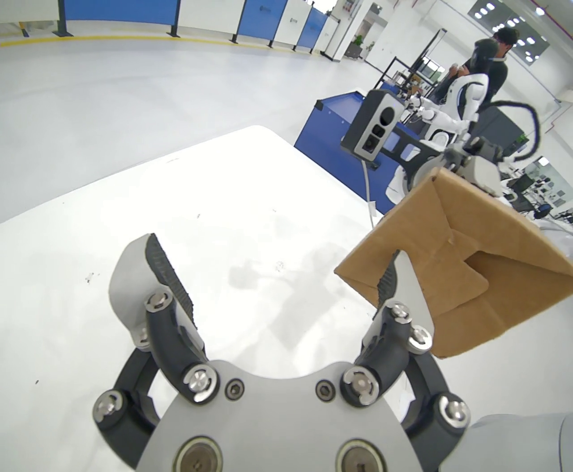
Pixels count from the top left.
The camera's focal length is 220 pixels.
Compare the depth of pixel (202, 382) and pixel (117, 176). Which is farther? Answer in a sentence. Answer: Ranking pixel (202, 382) and pixel (117, 176) by depth, the farther comes out as pixel (117, 176).
Do you think pixel (424, 277) or pixel (423, 358) is closer to the camera? Answer in a sentence. Answer: Measured from the camera, the closer of pixel (424, 277) and pixel (423, 358) is pixel (423, 358).
between pixel (103, 409) and pixel (356, 240) which is further from camera
Answer in a sentence. Answer: Ranking pixel (103, 409) and pixel (356, 240) by depth, the farther comes out as pixel (356, 240).
Looking at this photo, what's the depth of pixel (450, 96)? In millimetres, please. Answer in a sentence. Answer: In camera coordinates, pixel (450, 96) has a depth of 1726 millimeters.
